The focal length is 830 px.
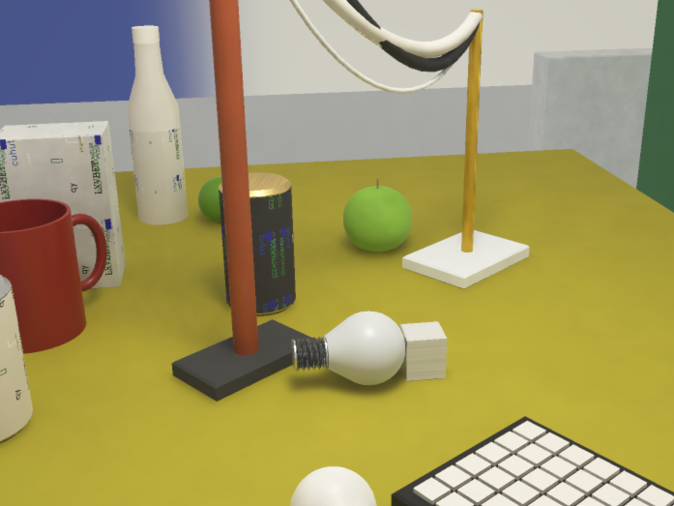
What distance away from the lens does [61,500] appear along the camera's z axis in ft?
1.757

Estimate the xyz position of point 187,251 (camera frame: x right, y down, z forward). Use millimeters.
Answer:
(-168, -2, 938)

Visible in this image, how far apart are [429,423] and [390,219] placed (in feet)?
1.051

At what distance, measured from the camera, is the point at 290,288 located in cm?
78.3

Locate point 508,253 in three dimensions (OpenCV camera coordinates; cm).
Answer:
(18.0, 0.0, 87.4)

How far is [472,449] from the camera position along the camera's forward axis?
553 millimetres

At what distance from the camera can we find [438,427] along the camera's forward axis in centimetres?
60.3

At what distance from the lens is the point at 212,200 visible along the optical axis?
0.988 meters

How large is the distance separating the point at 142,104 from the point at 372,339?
487mm

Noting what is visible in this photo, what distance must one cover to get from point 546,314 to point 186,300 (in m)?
0.344

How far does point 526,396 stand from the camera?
63.9 centimetres

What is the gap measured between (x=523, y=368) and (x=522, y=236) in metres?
0.311

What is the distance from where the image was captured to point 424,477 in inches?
20.71

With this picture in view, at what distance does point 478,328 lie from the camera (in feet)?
2.450

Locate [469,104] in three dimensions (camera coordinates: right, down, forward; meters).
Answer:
(0.131, -0.147, 0.821)

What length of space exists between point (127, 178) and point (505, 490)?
0.850 m

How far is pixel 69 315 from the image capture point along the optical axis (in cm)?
73.4
